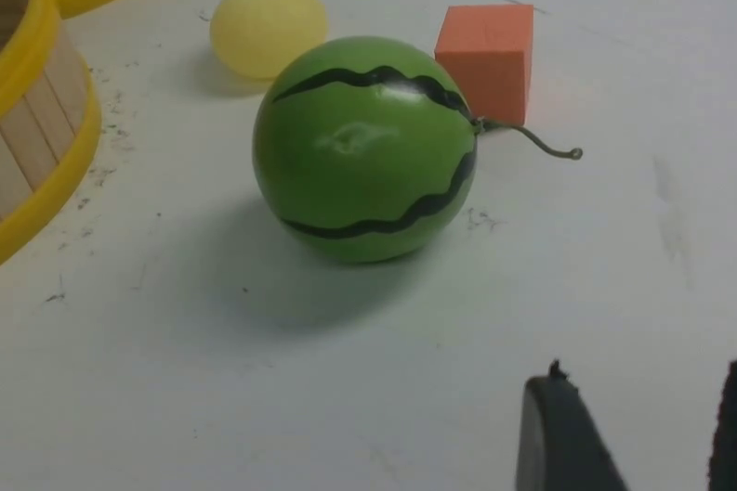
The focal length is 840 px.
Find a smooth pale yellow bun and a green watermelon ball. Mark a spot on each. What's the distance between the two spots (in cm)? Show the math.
Smooth pale yellow bun: pixel (269, 23), depth ≈ 37.9 cm
Green watermelon ball: pixel (363, 125), depth ≈ 25.5 cm
Gap across the image ≈ 7.1 cm
Depth gap = 37.9 − 25.5 = 12.4 cm
Straight-line distance = √(gap across the image² + depth gap²) = √(7.1² + 12.4²) = 14.3 cm
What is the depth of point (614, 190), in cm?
31.0
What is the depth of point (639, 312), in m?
0.27
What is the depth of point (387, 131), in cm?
25.6
